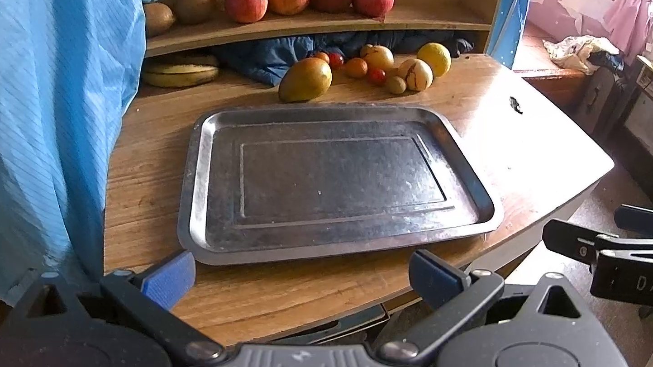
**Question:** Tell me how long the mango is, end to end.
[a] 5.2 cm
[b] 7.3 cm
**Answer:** b

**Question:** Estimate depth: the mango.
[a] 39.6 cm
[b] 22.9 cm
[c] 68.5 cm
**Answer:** a

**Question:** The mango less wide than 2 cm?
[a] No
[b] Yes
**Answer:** a

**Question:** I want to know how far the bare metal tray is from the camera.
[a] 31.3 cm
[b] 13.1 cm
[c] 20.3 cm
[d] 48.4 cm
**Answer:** a

